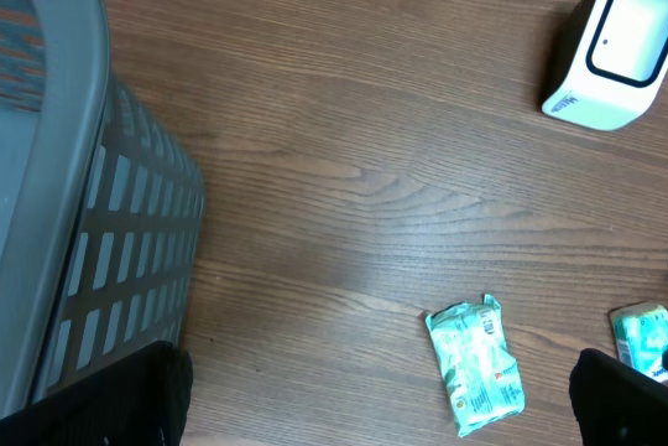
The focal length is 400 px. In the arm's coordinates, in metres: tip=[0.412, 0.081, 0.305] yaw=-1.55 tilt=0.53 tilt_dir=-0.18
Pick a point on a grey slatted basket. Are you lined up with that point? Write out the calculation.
Grey slatted basket: at (55, 307)
Going straight down, the gripper lands at: (339, 275)
Offset right in the picture ≈ -0.107 m
Offset up in the picture ≈ 0.005 m (measured parallel to the ground, though from here the point appears below the landing spot)
Picture right, in the arm's axes = (cos(yaw), sin(yaw)) = (cos(-1.55), sin(-1.55)) = (0.021, -1.000)
Picture up, in the arm's axes = (-sin(yaw), cos(yaw)) = (1.000, 0.021)
Move = offset right * picture right + offset up * picture up = -0.107 * (0.021, -1.000) + 0.005 * (1.000, 0.021) = (0.003, 0.107) m
New position = tip + move = (0.412, 0.081) + (0.003, 0.107) = (0.415, 0.188) m
Length of the move = sqrt(0.003^2 + 0.107^2) = 0.107 m
Lined up (within 0.02 m)? 0.107 >= 0.02, so no
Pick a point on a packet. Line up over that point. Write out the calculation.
Packet: at (478, 364)
Going straight down, the gripper lands at: (339, 275)
Offset right in the picture ≈ 0.133 m
Offset up in the picture ≈ -0.082 m
Picture right, in the arm's axes = (cos(yaw), sin(yaw)) = (cos(-1.55), sin(-1.55)) = (0.021, -1.000)
Picture up, in the arm's axes = (-sin(yaw), cos(yaw)) = (1.000, 0.021)
Move = offset right * picture right + offset up * picture up = 0.133 * (0.021, -1.000) + (-0.082) * (1.000, 0.021) = (-0.079, -0.135) m
New position = tip + move = (0.412, 0.081) + (-0.079, -0.135) = (0.333, -0.054) m
Length of the move = sqrt((-0.079)^2 + (-0.135)^2) = 0.156 m
Lined up before moving (within 0.02 m)? 0.156 >= 0.02, so no
